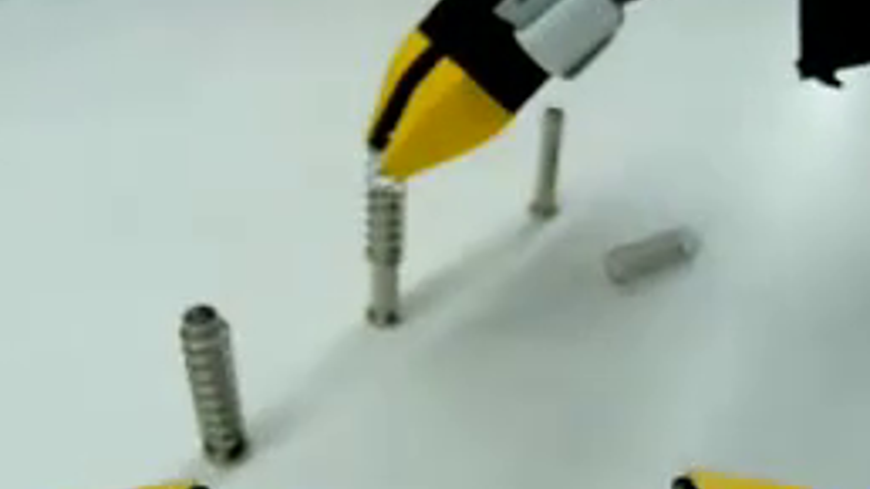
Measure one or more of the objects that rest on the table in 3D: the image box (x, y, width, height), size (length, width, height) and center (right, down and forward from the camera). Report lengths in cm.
1. silver metal spring: [179, 304, 71, 161]; [1.4, 1.0, 5.9]; [-6.8, 4.8, 21.6] cm

